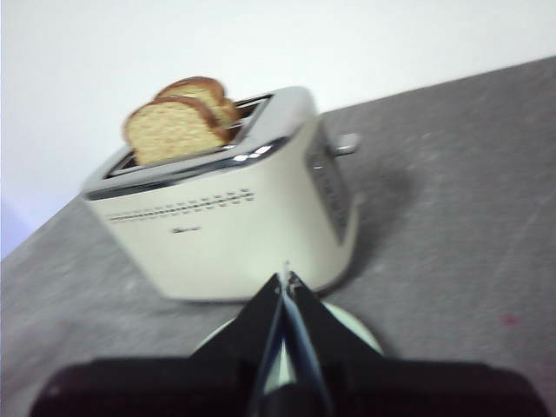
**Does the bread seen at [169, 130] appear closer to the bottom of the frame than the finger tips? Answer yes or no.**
No.

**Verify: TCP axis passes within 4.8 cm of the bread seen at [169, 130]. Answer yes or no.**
no

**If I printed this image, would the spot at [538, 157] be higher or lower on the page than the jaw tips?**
The spot at [538, 157] is higher in the image.

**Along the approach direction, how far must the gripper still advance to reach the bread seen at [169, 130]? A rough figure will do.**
Roughly 24 cm ahead of the tips.

